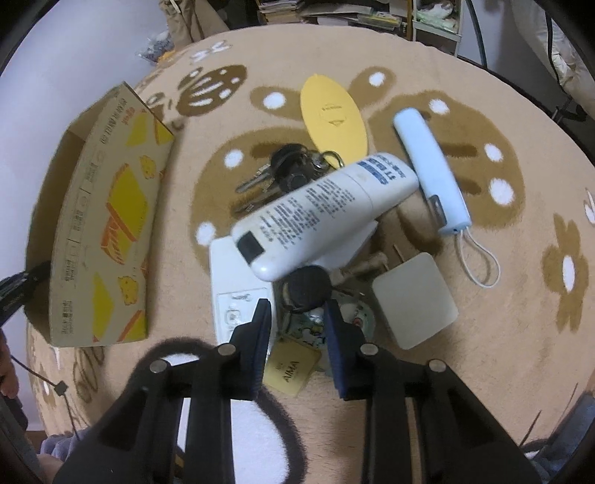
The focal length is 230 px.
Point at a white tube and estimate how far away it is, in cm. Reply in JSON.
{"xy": [286, 234], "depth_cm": 11.8}
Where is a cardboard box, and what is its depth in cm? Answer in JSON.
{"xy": [112, 155], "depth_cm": 14.3}
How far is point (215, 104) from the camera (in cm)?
23.3
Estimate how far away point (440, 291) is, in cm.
12.0
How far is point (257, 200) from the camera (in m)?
0.180
